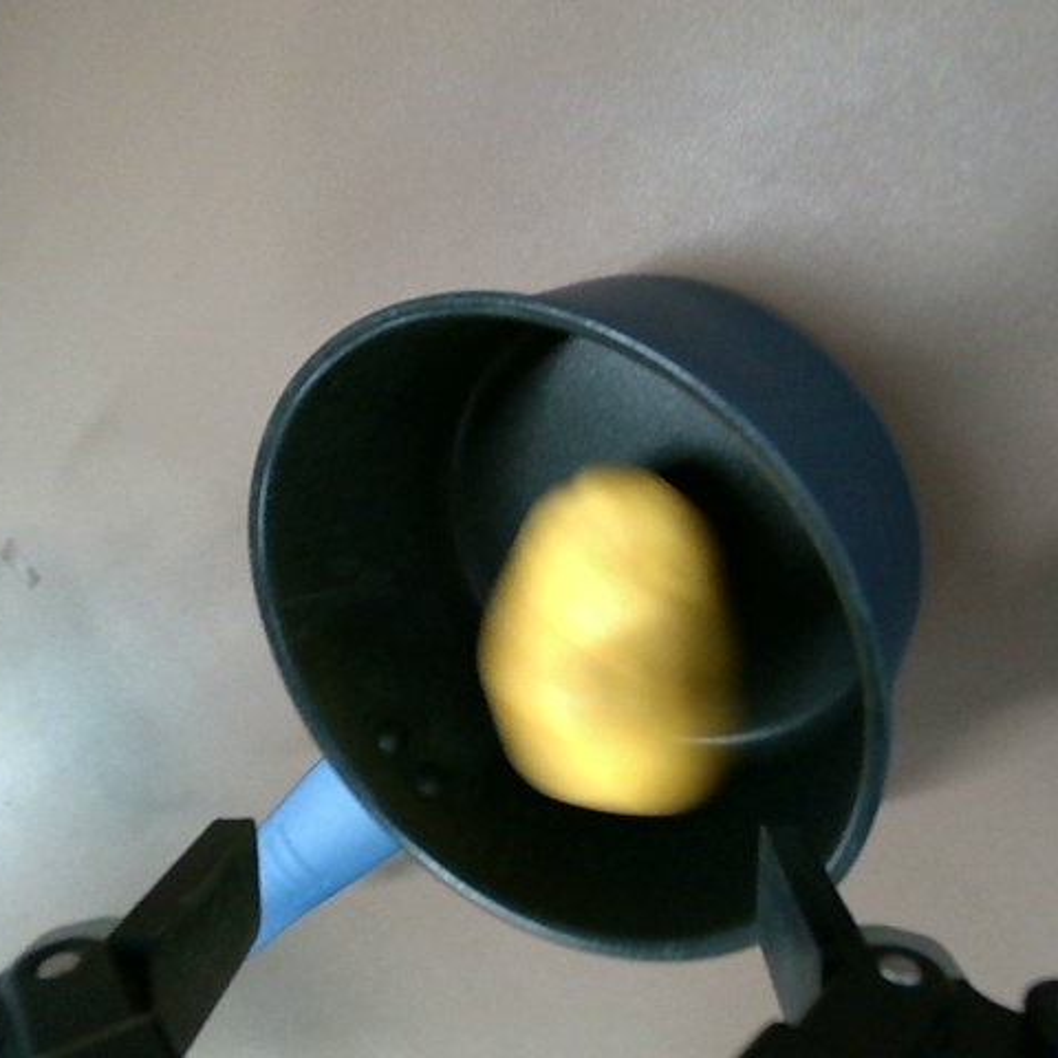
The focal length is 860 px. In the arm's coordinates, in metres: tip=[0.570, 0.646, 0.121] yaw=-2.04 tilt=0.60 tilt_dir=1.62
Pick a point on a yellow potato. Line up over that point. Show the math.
Yellow potato: pixel (607, 660)
Spot straight below the gripper: (668, 670)
Offset right in the image ≈ -0.013 m
Offset up in the image ≈ 0.004 m
Image right, in the arm's axes = (cos(yaw), sin(yaw)) = (cos(-2.04), sin(-2.04)) = (-0.452, -0.892)
Image up, in the arm's axes = (-sin(yaw), cos(yaw)) = (0.892, -0.452)
Move = offset right × image right + offset up × image up = -0.013 × (-0.452, -0.892) + 0.004 × (0.892, -0.452) = (0.009, 0.010) m
Goal = tip + move = (0.570, 0.646) + (0.009, 0.010) = (0.579, 0.656) m
Distance to move = √(0.009² + 0.010²) = 0.013 m
Already lined up (within 0.02 m)? 0.013 < 0.02, so yes
